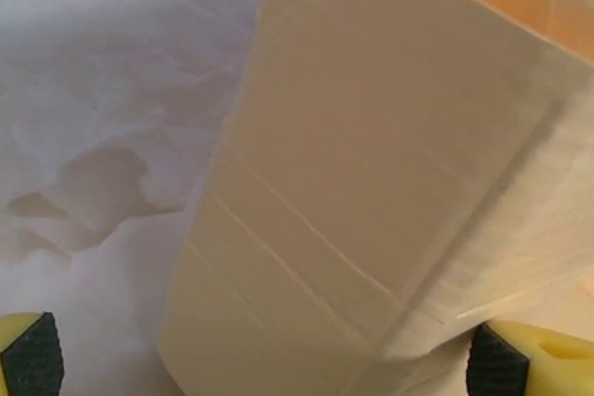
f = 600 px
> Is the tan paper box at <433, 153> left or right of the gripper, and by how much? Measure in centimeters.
2.0 to the right
